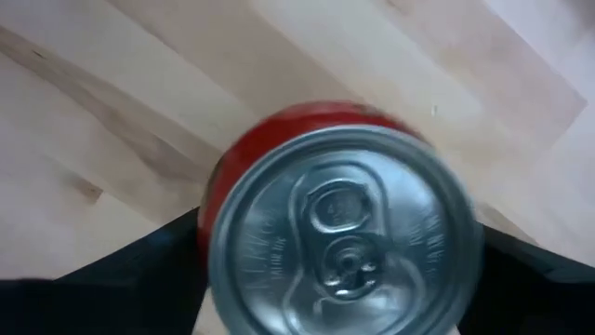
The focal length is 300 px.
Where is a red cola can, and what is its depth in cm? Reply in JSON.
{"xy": [339, 229], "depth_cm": 6.9}
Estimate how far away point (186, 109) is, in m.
0.169
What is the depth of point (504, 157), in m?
0.187
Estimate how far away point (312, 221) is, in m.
0.069
